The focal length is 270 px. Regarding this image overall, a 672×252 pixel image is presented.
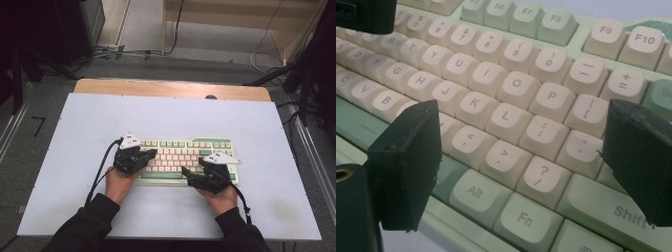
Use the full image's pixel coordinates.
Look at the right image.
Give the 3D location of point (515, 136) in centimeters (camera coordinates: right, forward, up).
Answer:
(0.5, 12.4, -0.4)

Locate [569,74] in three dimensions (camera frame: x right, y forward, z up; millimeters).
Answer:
(32, 131, 25)

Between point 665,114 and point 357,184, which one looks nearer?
point 357,184

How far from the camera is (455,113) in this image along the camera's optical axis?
0.455ft

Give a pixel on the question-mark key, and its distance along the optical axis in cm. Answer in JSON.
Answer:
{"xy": [543, 179], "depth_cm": 10.9}

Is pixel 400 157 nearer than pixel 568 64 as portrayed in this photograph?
Yes

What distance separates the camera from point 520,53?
0.144 meters

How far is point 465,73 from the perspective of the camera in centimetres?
14.8

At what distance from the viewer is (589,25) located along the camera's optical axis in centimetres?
15.4

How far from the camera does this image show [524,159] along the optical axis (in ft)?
0.379

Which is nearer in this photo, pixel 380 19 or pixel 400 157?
pixel 400 157

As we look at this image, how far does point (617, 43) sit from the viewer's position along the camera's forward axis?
5.30 inches

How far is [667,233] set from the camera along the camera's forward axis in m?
0.092

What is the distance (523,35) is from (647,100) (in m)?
0.079

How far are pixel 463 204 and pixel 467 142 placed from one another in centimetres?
2.8

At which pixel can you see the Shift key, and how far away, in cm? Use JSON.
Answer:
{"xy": [614, 206], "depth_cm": 10.0}

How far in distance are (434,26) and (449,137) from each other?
0.264 ft

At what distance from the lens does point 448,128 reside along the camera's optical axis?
13.0 cm

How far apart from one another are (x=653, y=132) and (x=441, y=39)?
0.434ft
